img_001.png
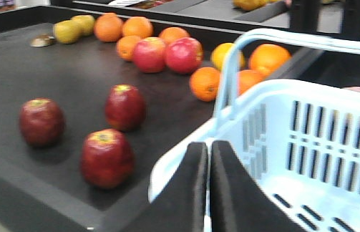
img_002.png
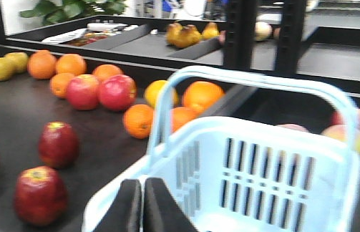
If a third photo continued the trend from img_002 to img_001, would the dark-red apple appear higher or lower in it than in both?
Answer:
Higher.
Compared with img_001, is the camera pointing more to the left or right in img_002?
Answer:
Right.
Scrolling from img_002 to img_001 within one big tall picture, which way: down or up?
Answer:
Down.
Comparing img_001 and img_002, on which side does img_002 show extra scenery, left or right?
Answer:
Right.
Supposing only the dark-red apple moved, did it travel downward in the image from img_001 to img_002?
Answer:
Yes.
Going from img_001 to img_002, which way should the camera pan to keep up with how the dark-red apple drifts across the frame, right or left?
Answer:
Left.
